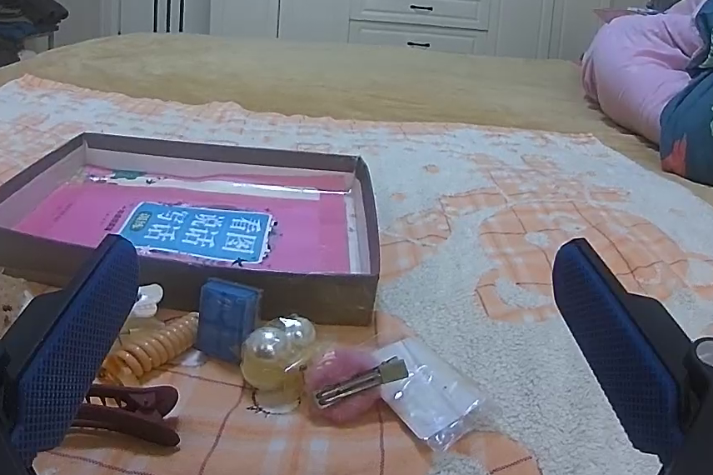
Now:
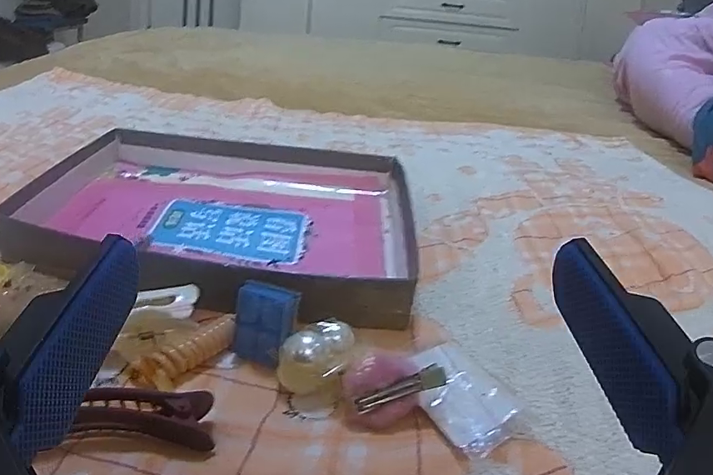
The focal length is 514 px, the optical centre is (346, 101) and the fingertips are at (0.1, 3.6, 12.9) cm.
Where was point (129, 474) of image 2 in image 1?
[96, 470]
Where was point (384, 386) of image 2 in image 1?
[344, 380]
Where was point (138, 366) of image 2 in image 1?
[105, 364]
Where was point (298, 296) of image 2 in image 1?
[259, 293]
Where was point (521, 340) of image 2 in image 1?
[485, 334]
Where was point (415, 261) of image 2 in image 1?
[377, 258]
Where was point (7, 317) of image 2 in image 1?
out of view
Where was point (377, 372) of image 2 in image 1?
[338, 366]
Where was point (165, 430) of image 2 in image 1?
[131, 426]
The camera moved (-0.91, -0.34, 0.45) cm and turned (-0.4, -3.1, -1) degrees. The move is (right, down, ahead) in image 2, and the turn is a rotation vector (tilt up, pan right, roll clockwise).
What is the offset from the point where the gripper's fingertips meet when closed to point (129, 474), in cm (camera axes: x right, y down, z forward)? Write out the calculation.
In image 1: (96, 470)
Lens distortion: too large to triangulate
Depth: about 16.0 cm
Right of the camera: about -9.2 cm
Down from the camera: about 15.8 cm
From the fingertips = (right, down, depth) - fingertips = (-9.2, 15.8, 16.0) - (0.1, 3.6, 12.9) = (-9.3, 12.2, 3.1) cm
Between the fingers? no
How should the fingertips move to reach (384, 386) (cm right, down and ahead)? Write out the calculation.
In image 1: (344, 380)
Lens distortion: too large to triangulate
Depth: about 21.5 cm
Right of the camera: about 1.8 cm
Down from the camera: about 13.4 cm
From the fingertips = (right, down, depth) - fingertips = (1.8, 13.4, 21.5) - (0.1, 3.6, 12.9) = (1.7, 9.8, 8.6) cm
Between the fingers? no
